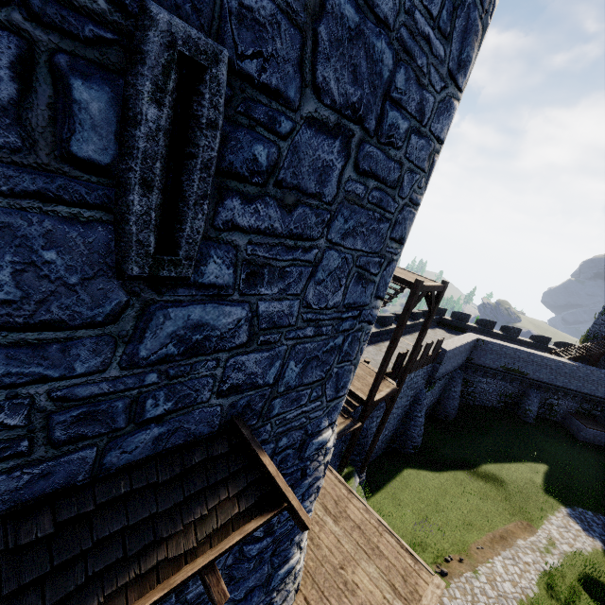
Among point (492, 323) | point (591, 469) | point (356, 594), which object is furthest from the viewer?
point (492, 323)

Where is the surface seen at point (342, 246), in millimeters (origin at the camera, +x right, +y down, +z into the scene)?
(490, -686, 3689)

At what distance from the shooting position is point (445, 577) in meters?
13.9

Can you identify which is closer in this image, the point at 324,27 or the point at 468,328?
the point at 324,27

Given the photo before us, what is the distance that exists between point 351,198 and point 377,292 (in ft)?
5.94

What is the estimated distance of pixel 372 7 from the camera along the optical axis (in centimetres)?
260

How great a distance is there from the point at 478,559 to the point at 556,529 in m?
7.16

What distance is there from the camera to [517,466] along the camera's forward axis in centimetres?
2366

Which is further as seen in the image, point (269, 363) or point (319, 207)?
point (269, 363)

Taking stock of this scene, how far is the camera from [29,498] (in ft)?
7.66

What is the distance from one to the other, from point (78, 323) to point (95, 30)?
169 centimetres

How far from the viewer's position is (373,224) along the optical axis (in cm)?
395

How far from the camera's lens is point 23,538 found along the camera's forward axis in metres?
2.28

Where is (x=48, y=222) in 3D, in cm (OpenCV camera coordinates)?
(-146, -46, 174)

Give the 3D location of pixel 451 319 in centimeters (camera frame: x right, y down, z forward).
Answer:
(1600, 178, 3250)

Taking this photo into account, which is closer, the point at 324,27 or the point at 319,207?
the point at 324,27

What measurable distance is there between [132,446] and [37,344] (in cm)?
136

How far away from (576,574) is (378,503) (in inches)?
398

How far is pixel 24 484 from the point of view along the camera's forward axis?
226cm

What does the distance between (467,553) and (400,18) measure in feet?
70.6

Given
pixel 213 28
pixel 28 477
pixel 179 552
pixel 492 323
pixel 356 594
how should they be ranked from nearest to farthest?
pixel 213 28, pixel 28 477, pixel 179 552, pixel 356 594, pixel 492 323

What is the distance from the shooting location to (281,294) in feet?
10.8

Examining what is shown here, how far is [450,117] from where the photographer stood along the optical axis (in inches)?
163
